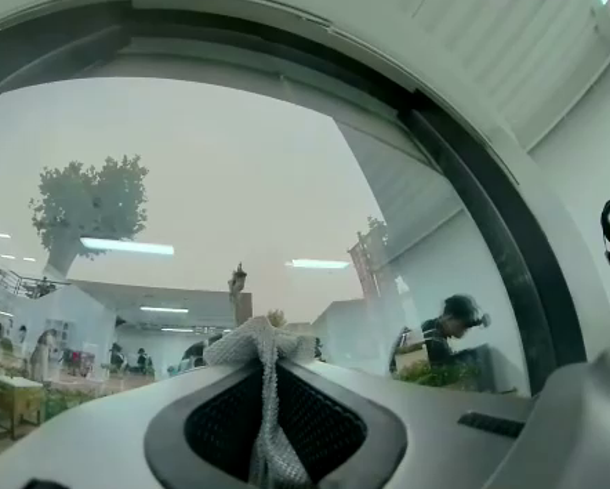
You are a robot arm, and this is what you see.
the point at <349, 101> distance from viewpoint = 44.3 inches.
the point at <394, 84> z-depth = 41.8 inches.
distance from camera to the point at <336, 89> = 41.6 inches.
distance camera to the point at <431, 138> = 41.6 inches.
